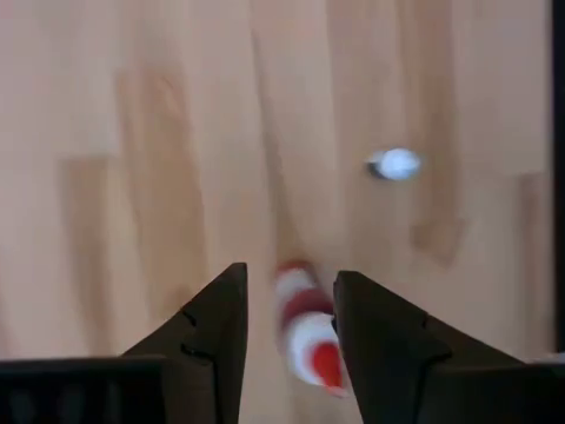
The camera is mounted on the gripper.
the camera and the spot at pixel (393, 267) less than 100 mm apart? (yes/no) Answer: No.
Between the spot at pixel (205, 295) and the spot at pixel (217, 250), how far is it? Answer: Roughly 164 mm.
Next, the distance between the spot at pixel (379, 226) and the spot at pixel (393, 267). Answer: Roughly 30 mm.
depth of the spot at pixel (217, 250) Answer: Roughly 244 mm.
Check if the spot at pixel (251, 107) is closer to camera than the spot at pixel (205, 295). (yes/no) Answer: No.
